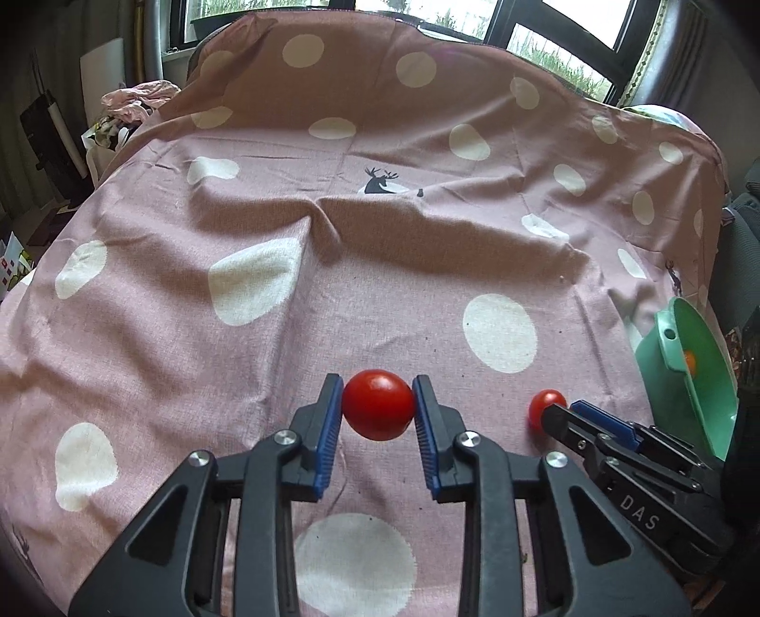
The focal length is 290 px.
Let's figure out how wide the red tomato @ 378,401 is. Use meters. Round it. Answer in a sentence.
A gripper closing on the red tomato @ 378,401 needs an opening of about 0.03 meters.
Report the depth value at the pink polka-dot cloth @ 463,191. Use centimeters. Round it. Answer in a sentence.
Seen from the camera, the pink polka-dot cloth @ 463,191 lies at a depth of 28 centimeters.
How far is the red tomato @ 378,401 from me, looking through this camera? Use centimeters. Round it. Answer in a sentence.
The red tomato @ 378,401 is at a depth of 10 centimeters.
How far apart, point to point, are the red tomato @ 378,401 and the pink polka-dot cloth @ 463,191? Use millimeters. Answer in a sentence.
The red tomato @ 378,401 and the pink polka-dot cloth @ 463,191 are 259 millimeters apart.
